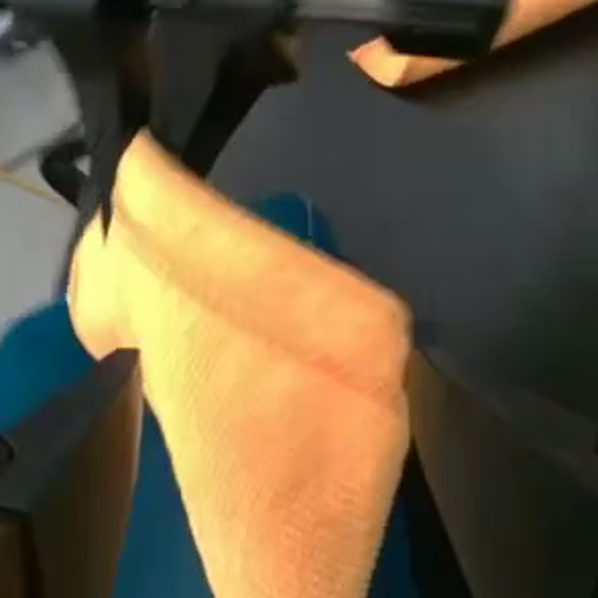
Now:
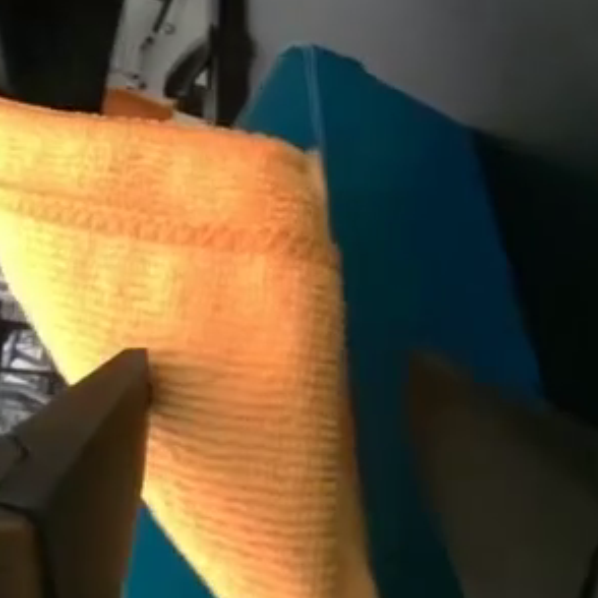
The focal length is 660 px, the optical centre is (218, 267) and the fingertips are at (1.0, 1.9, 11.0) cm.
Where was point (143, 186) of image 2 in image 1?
[280, 299]
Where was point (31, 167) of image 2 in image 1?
[184, 239]
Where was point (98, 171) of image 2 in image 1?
[245, 270]
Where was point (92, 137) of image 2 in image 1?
[250, 238]
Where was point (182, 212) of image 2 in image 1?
[308, 336]
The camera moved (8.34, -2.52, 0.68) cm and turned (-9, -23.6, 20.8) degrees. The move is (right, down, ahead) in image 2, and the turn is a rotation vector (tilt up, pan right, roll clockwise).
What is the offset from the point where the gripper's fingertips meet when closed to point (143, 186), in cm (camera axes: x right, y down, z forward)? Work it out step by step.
In image 1: (280, 299)
Lens distortion: small
Corrected for the turn = (280, 299) rotated by (9, 23.6, -20.8) degrees = (567, 111)
Parallax in x = 567 - 143 = 424 px
Pixels from centre = 567 - 218 = 349 px
Depth = (focal length * move right - pixels from centre * move ahead) / parallax = (660 * 8.34 - 349 * 0.68) / 424 = (5504.4 - 237.32) / 424 = 5267.08 / 424 = 12.4 cm
Right of the camera = (x - centre x) * depth / focal length = (143 - 218) * 12.4 / 660 = -1.4 cm
Down from the camera = (y - centre y) * depth / focal length = (186 - 267) * 12.4 / 660 = -1.5 cm
Offset = (right, down, depth) - fingertips = (-1.4, -1.5, 12.4) - (1.0, 1.9, 11.0) = (-2.4, -3.4, 1.4) cm
Between the fingers? no
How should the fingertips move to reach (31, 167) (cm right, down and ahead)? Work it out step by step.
In image 1: (184, 239)
Lens distortion: small
Corrected for the turn = (184, 239) rotated by (9, 23.6, -20.8) degrees = (434, 92)
Parallax in x = 434 - 31 = 403 px
Pixels from centre = 434 - 218 = 216 px
Depth = (focal length * move right - pixels from centre * move ahead) / parallax = (660 * 8.34 - 216 * 0.68) / 403 = (5504.4 - 146.88) / 403 = 5357.52 / 403 = 13.3 cm
Right of the camera = (x - centre x) * depth / focal length = (31 - 218) * 13.3 / 660 = -3.8 cm
Down from the camera = (y - centre y) * depth / focal length = (167 - 267) * 13.3 / 660 = -2.0 cm
Offset = (right, down, depth) - fingertips = (-3.8, -2.0, 13.3) - (1.0, 1.9, 11.0) = (-4.8, -3.9, 2.3) cm
Between the fingers? no
